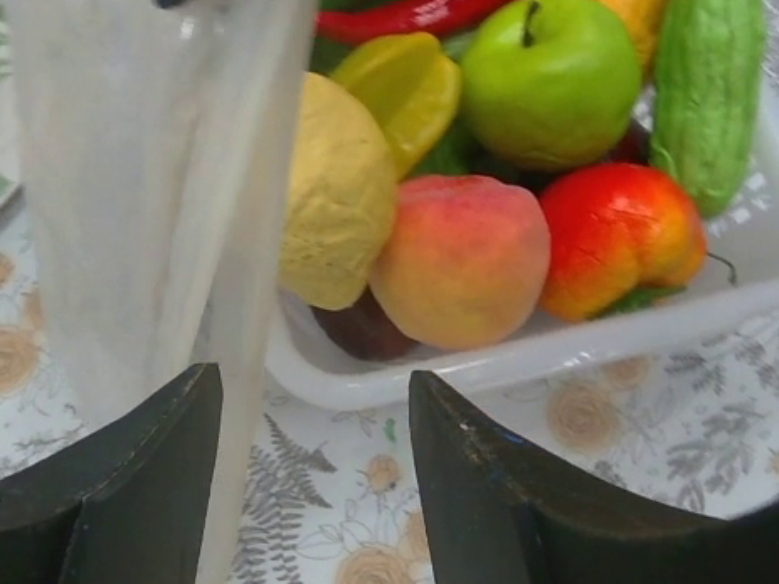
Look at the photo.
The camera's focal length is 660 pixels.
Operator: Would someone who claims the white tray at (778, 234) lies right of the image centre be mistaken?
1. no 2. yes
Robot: 1. no
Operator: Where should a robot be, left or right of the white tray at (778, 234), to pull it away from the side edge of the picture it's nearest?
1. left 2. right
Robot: 1. left
